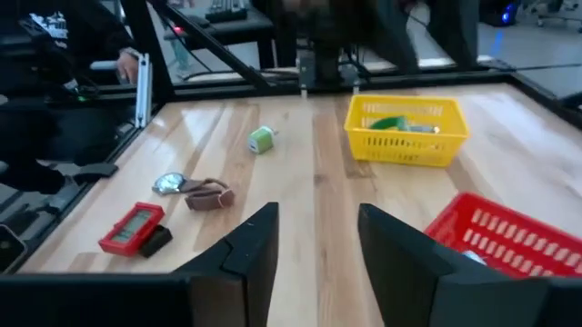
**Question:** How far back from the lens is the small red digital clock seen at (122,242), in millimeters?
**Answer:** 301 mm

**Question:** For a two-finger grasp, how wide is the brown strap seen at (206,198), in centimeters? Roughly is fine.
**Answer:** 6 cm

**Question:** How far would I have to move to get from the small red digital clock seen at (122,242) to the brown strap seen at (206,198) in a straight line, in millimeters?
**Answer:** 98 mm

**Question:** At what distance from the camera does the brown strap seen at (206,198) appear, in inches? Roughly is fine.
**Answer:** 14 in

